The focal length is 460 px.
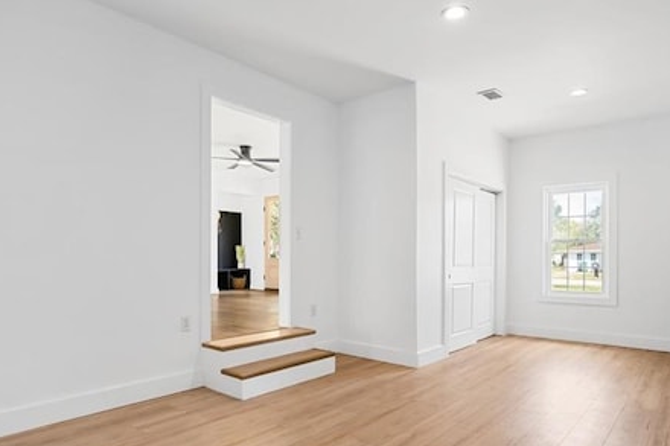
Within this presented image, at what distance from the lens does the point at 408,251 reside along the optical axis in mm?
4625

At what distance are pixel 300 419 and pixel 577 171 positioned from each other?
494 cm

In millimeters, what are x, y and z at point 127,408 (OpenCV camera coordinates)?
(-1460, 1308, 3174)

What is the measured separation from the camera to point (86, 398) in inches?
119

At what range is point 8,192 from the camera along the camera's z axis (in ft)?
9.16

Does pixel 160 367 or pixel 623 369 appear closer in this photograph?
pixel 160 367

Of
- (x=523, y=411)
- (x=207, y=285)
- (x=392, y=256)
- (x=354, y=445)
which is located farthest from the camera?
(x=392, y=256)

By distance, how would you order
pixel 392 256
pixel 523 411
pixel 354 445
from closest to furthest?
pixel 354 445 → pixel 523 411 → pixel 392 256

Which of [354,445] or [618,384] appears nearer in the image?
[354,445]

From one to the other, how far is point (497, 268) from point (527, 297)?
22.1 inches

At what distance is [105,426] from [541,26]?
13.3 ft

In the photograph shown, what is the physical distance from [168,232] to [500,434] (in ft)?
8.99

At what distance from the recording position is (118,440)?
8.62 ft

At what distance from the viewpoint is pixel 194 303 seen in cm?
374

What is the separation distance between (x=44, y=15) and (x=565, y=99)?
15.6ft

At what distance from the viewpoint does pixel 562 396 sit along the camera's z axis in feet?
11.6

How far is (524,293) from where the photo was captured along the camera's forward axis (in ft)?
20.9

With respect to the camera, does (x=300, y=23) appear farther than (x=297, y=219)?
No

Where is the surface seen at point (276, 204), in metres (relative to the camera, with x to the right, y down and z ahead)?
(-1.49, -0.44, 11.81)

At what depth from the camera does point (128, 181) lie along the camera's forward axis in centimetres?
338

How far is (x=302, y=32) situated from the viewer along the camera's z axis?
11.9 feet

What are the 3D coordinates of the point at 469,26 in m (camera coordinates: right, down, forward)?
(0.99, -1.43, 3.50)

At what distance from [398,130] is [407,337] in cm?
209
